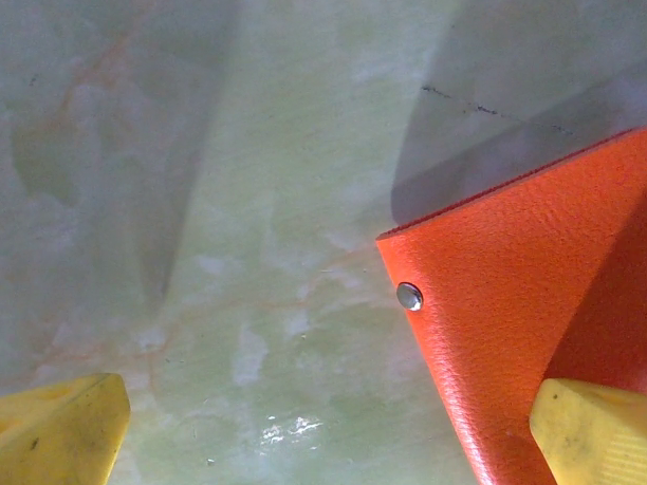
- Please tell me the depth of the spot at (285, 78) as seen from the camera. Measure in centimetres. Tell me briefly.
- 9 cm from the camera.
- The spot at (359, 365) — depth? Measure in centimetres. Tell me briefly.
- 10 cm from the camera.
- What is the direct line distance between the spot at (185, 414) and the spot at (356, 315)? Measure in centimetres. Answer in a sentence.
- They're about 5 cm apart.
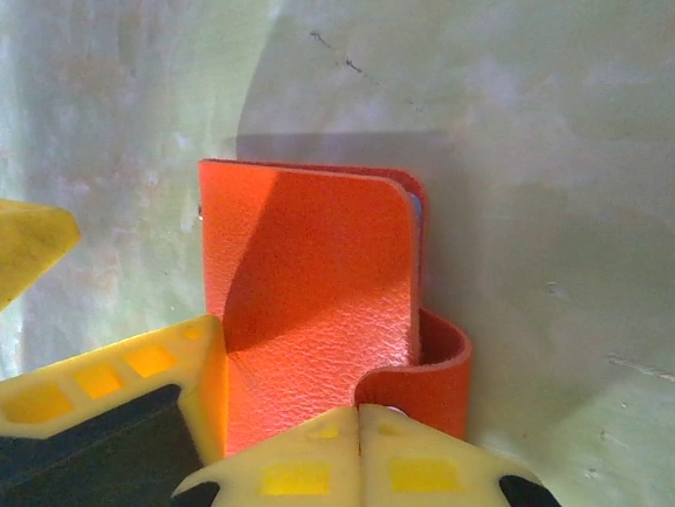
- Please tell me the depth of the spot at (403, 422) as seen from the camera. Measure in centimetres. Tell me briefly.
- 8 cm from the camera.
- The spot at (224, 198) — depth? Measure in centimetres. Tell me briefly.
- 12 cm from the camera.
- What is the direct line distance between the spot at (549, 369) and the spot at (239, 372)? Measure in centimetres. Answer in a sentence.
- They're about 8 cm apart.
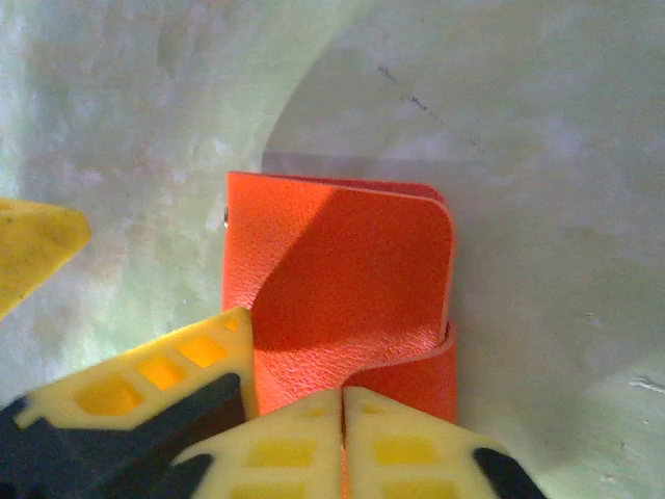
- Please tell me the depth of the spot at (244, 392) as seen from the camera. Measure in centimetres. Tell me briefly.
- 9 cm from the camera.
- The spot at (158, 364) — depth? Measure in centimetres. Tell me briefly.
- 9 cm from the camera.
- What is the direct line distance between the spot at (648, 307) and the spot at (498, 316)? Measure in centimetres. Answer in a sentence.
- They're about 3 cm apart.
